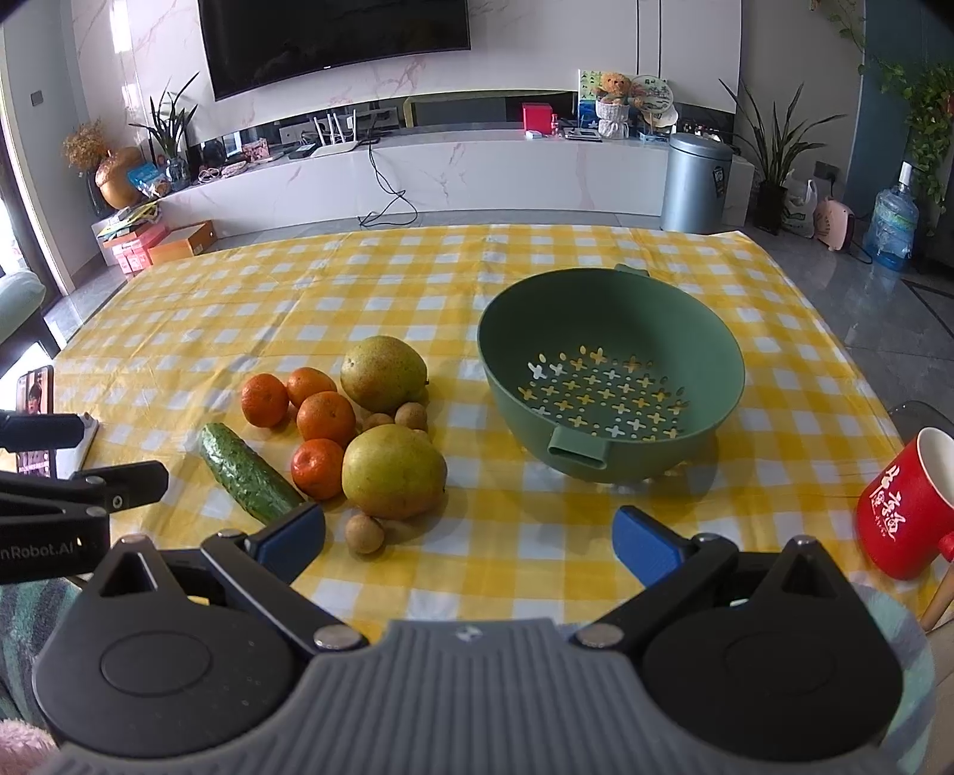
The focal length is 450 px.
- which is smaller irl, the brown fruit @ (362, 534) or the orange @ (263, 394)
= brown fruit
- Imagine sliding the green colander @ (614, 375) to where the brown fruit @ (362, 534) is: how far left/right, up/down and forward/back does it go, by the camera's axes? [centimetres] Round it. Count left and up and forward as positive.
= +20, -11, -12
- To place the green colander at the orange @ (263, 394), which direction across the image would it travel, left or right?
= left
- To get the brown fruit @ (362, 534) onto the orange @ (263, 394), is the required image direction down or up?
= up
